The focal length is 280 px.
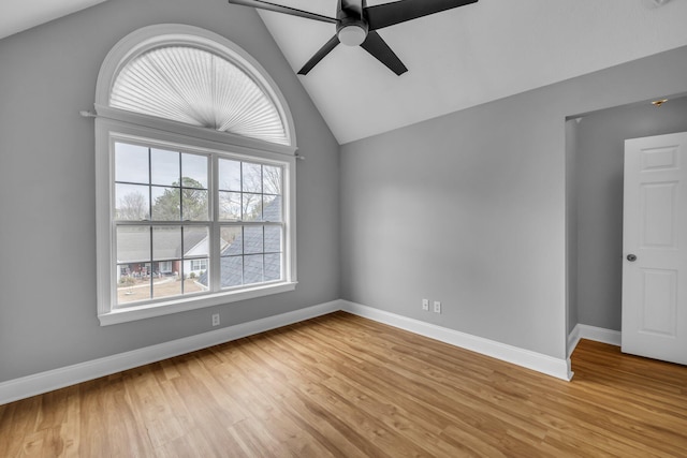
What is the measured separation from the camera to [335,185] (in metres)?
4.23

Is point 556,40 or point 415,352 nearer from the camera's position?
point 556,40

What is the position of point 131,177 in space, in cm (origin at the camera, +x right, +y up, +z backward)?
(-199, 48, -262)

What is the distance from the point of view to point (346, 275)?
4.21 m

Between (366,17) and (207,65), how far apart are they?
2.13 meters

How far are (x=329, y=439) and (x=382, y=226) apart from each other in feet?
8.16

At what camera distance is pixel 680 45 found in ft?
6.10

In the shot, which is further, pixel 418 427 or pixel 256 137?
pixel 256 137

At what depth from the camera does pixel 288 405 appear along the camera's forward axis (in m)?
2.00

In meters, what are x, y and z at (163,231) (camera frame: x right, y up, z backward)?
(-1.80, -0.02, -2.80)

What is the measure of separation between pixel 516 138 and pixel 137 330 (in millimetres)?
3917

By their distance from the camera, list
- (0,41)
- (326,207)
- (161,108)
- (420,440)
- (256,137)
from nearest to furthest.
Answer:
(420,440)
(0,41)
(161,108)
(256,137)
(326,207)

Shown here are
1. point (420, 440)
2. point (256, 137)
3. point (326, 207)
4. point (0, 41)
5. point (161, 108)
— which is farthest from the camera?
point (326, 207)

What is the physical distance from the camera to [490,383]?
226 centimetres

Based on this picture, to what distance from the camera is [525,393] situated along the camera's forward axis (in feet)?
6.96

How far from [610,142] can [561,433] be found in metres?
2.95

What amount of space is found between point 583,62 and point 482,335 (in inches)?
98.0

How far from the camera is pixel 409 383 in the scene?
7.48 ft

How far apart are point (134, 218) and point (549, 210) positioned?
3.75m

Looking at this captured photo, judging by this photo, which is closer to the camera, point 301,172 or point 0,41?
point 0,41

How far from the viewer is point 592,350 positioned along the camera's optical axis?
9.32ft

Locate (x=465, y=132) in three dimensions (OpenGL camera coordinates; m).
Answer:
(1.27, 1.01, -2.91)

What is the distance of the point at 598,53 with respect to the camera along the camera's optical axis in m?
2.07
